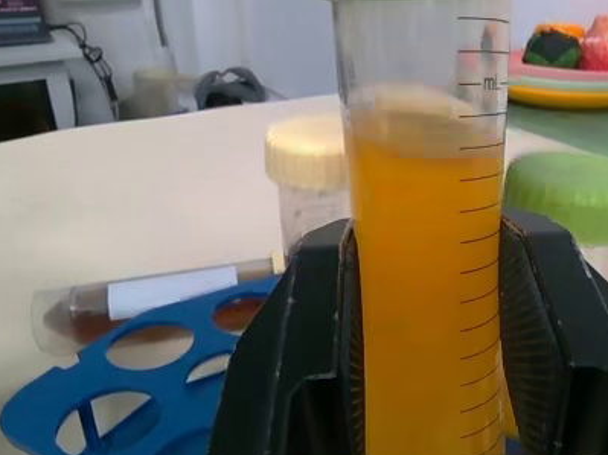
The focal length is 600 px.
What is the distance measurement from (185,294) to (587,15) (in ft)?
1.98

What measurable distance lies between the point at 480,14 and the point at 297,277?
0.04 metres

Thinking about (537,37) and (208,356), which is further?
(537,37)

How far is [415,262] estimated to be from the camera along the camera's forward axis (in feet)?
0.29

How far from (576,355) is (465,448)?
0.04 meters

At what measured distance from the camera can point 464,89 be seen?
8.3 centimetres

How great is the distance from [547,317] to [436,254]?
23 mm

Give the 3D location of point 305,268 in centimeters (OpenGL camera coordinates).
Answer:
(0.0, -0.6, -8.4)

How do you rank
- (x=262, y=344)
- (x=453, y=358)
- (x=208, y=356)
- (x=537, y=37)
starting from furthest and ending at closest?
(x=537, y=37)
(x=208, y=356)
(x=453, y=358)
(x=262, y=344)

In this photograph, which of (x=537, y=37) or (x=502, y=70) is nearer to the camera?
(x=502, y=70)

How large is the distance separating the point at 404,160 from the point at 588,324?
0.03 m

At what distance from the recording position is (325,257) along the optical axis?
8.7cm

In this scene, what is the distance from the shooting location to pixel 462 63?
0.268 feet

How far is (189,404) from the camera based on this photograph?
0.16 m

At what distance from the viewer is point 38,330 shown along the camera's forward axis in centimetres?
27.6

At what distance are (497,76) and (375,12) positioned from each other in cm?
2.0

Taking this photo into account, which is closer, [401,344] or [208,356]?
[401,344]

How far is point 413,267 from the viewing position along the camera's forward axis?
3.54 inches

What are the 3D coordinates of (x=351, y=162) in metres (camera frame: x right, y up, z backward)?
(0.008, 0.010, -0.094)

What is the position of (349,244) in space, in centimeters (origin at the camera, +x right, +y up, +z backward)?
(0.7, -0.3, -9.4)

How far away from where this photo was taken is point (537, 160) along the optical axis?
0.14m

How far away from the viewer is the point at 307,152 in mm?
157

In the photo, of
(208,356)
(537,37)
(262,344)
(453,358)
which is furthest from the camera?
(537,37)
